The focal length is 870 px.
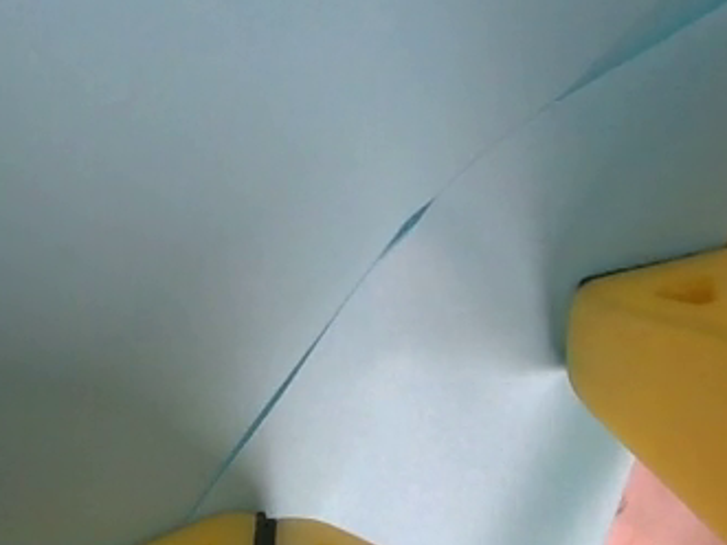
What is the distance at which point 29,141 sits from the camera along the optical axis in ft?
0.207

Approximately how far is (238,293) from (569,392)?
0.192 feet

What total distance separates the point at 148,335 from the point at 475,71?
45 mm

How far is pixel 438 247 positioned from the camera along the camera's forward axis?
0.098 metres

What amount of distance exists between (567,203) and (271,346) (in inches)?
1.73

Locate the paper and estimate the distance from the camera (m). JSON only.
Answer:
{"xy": [117, 89], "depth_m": 0.067}

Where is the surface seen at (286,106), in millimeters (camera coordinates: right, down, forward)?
(-7, -15, 78)

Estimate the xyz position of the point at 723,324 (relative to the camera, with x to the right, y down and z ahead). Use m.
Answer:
(0.033, 0.005, 0.085)

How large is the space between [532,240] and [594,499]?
0.173 feet

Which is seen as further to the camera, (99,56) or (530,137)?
(530,137)

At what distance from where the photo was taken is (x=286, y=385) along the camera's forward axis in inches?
3.51

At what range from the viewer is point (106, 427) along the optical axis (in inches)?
3.00

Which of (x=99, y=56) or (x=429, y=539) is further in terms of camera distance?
(x=429, y=539)

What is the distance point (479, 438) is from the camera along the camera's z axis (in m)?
0.113

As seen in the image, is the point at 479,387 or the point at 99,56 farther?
the point at 479,387

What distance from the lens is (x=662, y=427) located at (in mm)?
97

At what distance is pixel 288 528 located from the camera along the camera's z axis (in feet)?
0.286

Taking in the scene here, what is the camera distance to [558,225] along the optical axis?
0.109 metres
